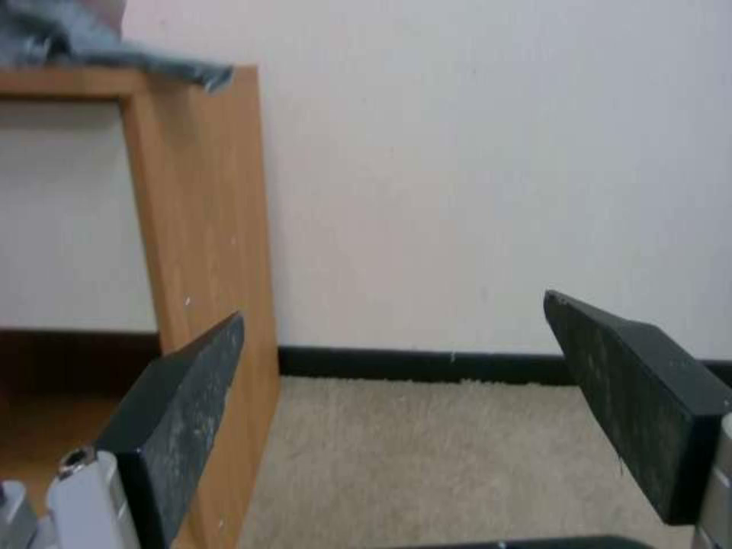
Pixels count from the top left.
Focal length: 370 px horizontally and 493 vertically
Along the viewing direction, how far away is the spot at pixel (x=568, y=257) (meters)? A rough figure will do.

0.65 meters, roughly.

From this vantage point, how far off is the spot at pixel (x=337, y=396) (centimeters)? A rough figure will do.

Maybe 69 centimeters.

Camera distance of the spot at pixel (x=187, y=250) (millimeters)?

Maybe 350 millimeters.

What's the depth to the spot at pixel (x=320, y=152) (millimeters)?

The camera is 606 millimeters from the spot at pixel (x=320, y=152).

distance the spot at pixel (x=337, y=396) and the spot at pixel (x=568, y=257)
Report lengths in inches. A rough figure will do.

Around 18 inches.

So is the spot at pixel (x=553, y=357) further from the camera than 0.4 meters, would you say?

Yes

